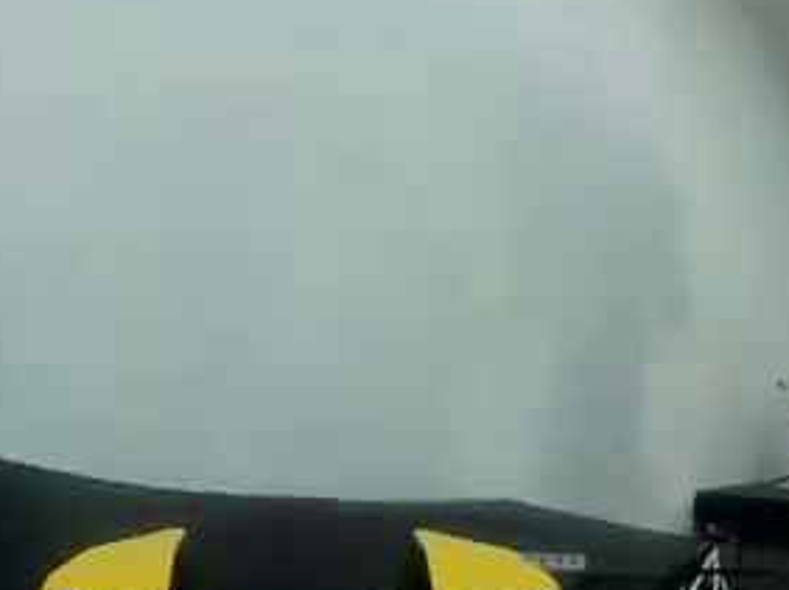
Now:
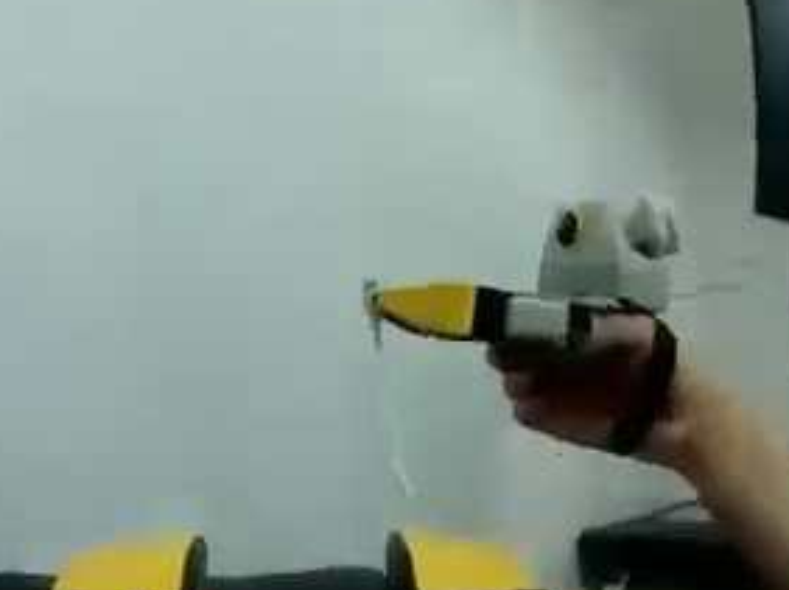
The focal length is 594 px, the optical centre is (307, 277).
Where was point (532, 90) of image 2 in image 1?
[652, 54]
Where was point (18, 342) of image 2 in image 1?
[222, 275]
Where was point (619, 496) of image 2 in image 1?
[731, 450]
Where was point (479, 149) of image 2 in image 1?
[608, 109]
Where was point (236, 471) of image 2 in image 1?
[407, 396]
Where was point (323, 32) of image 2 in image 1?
[466, 1]
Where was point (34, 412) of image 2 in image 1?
[236, 338]
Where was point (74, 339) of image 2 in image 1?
[271, 273]
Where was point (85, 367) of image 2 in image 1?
[281, 298]
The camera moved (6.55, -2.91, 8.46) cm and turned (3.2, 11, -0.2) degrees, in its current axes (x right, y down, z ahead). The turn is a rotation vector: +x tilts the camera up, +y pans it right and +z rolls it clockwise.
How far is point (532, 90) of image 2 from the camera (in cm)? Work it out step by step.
Same point in image 1: (652, 54)
Lens distortion: too large to triangulate
Estimated depth ≈ 123.8 cm
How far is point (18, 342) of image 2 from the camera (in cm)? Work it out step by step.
Same point in image 1: (222, 275)
Lens distortion: too large to triangulate
Estimated depth ≈ 50.7 cm
